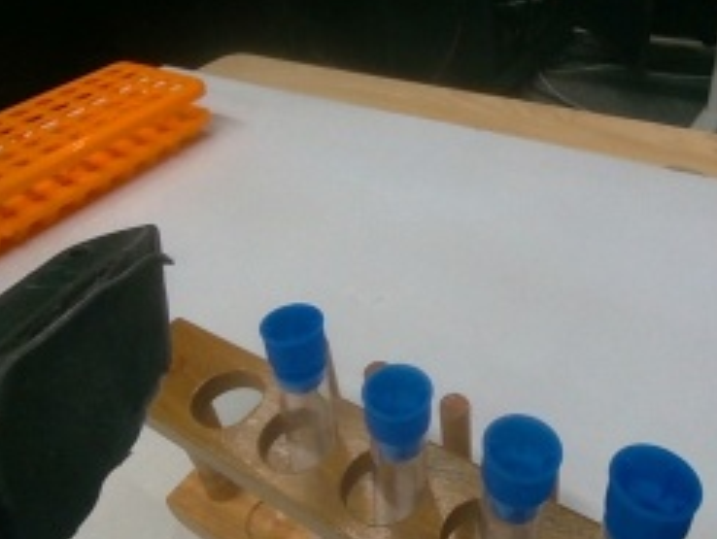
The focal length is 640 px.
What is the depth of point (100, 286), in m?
0.071
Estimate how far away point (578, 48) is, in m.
2.238
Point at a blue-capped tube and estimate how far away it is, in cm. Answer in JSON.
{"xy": [520, 464], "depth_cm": 12.9}
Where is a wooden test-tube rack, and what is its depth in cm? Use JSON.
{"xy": [304, 514], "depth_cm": 16.5}
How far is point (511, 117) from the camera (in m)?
0.549
